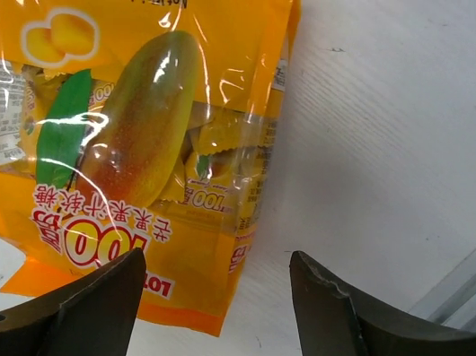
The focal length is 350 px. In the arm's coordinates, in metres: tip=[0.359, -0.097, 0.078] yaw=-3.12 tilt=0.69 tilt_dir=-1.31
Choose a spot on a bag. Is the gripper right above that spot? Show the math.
Bag: at (127, 114)
Spot straight below the gripper: (218, 256)
Offset right in the picture ~ -0.039 m
Offset up in the picture ~ 0.060 m
Picture right, in the arm's axes = (cos(yaw), sin(yaw)) = (cos(-3.12), sin(-3.12)) = (-1.000, -0.022)
Picture up, in the arm's axes = (-sin(yaw), cos(yaw)) = (0.022, -1.000)
Move = offset right * picture right + offset up * picture up = -0.039 * (-1.000, -0.022) + 0.060 * (0.022, -1.000) = (0.040, -0.059) m
New position = tip + move = (0.359, -0.097) + (0.040, -0.059) = (0.399, -0.156) m
Distance to move = sqrt(0.040**2 + (-0.059)**2) = 0.071 m
Lined up (within 0.02 m)? 0.071 >= 0.02, so no
